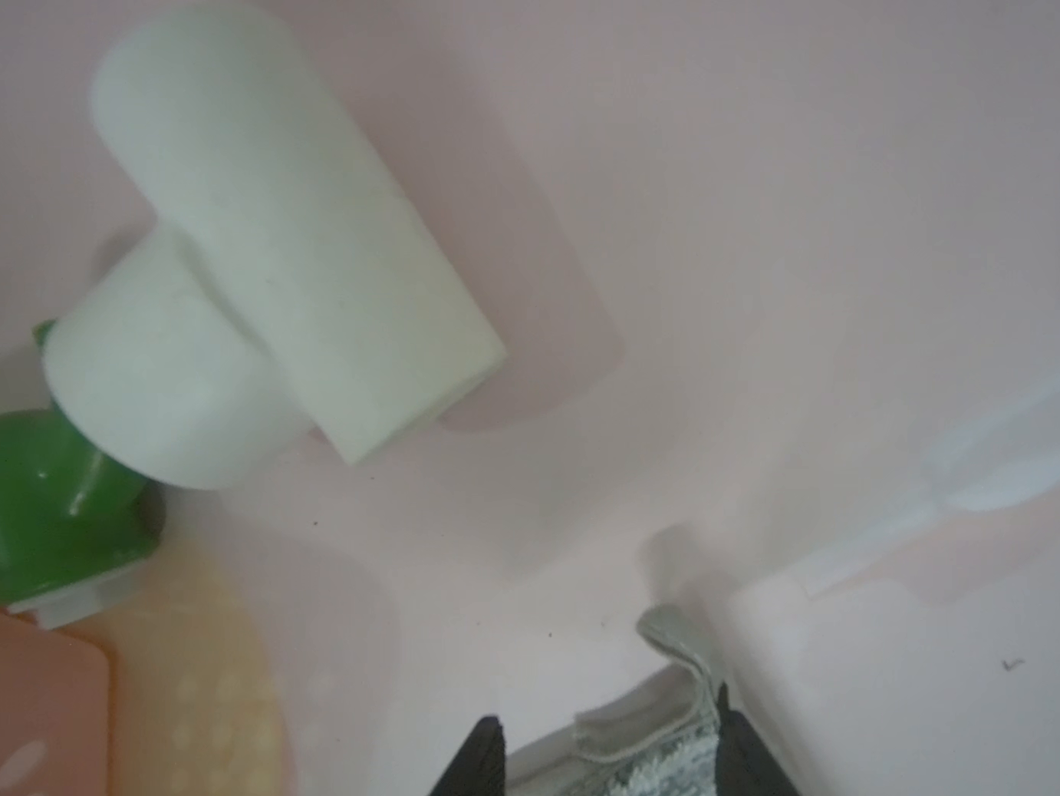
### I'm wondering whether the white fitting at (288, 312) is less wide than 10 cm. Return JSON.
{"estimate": true}

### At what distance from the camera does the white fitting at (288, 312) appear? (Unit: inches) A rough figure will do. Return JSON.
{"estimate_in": 3}

